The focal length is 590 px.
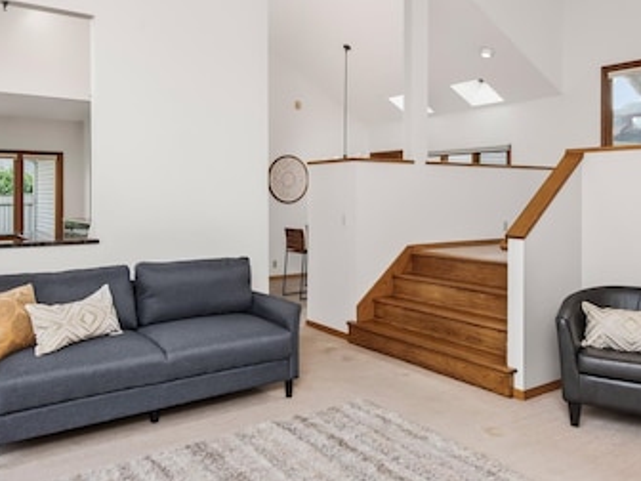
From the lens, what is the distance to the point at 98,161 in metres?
3.88

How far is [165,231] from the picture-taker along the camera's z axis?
4211 millimetres

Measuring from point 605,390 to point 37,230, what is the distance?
142 inches

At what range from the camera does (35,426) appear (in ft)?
9.93

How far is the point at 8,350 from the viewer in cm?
316

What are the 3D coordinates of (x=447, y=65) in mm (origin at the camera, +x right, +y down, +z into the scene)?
(1628, -2255, 7385)

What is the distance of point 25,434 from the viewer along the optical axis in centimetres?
301

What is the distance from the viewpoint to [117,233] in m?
4.02

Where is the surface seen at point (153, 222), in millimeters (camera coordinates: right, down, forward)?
(-1188, -138, 4157)

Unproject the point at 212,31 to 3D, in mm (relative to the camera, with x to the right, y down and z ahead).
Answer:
(-815, -1581, 4290)

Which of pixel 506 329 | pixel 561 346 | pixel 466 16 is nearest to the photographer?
pixel 561 346

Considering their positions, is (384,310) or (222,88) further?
(384,310)

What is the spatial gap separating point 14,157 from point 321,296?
3079 mm

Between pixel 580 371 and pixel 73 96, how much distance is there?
3.59 meters

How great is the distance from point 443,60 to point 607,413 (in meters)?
4.86

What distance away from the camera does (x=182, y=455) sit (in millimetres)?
3081

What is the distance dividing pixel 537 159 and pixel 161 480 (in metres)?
6.06

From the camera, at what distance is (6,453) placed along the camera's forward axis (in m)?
3.15

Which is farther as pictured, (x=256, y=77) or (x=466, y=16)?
(x=466, y=16)

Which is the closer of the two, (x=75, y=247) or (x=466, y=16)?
(x=75, y=247)

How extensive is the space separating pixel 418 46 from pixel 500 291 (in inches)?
104

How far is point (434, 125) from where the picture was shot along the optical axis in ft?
28.7

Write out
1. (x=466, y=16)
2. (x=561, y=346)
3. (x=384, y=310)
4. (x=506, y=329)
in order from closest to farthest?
(x=561, y=346) → (x=506, y=329) → (x=384, y=310) → (x=466, y=16)
